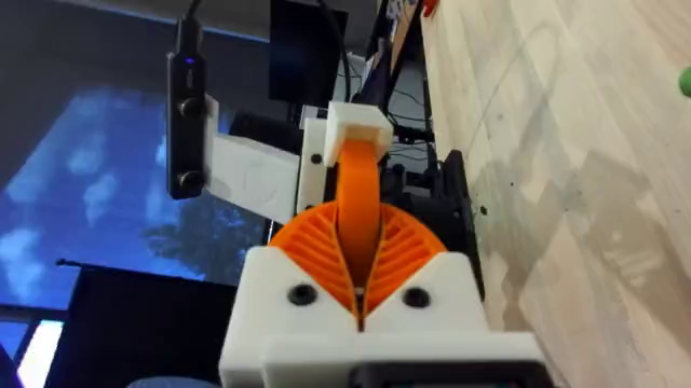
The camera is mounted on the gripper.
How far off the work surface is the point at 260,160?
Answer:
22.9 cm.
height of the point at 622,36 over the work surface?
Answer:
0.0 cm.
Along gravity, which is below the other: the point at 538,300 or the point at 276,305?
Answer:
The point at 538,300.
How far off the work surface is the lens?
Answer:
20.0 cm.
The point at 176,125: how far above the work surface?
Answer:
30.0 cm.
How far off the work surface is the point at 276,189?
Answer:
21.3 cm.
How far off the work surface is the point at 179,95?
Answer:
29.9 cm.
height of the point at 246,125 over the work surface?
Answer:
25.1 cm.
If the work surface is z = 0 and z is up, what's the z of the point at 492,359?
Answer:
15.3 cm.
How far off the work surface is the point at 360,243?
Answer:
17.2 cm.
